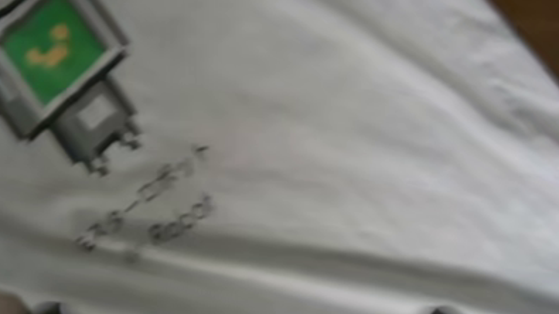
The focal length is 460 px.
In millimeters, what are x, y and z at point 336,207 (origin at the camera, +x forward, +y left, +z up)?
(298, -35, -32)

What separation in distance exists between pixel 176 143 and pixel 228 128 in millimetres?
37

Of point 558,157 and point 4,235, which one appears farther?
point 4,235

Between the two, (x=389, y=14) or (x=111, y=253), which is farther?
(x=111, y=253)

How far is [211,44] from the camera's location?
0.978 ft

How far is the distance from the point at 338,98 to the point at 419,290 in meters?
0.132

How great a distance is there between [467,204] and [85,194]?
25.2cm

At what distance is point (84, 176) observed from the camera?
1.022 feet

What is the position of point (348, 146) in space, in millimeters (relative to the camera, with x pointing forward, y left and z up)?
(295, -43, 7)

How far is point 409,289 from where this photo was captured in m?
0.297

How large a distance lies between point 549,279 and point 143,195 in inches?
10.29

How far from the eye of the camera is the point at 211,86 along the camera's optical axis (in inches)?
11.80

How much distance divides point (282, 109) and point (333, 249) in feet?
0.315

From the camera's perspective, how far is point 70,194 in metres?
0.313

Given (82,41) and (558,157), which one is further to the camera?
(82,41)

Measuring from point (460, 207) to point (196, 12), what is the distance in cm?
20.8

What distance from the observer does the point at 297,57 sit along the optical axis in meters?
0.294

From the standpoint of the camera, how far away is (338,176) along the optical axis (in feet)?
0.972

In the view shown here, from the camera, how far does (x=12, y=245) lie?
320 mm

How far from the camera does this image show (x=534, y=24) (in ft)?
0.921

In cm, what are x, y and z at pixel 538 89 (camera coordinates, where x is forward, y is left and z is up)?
(28.3, -15.2, 4.0)
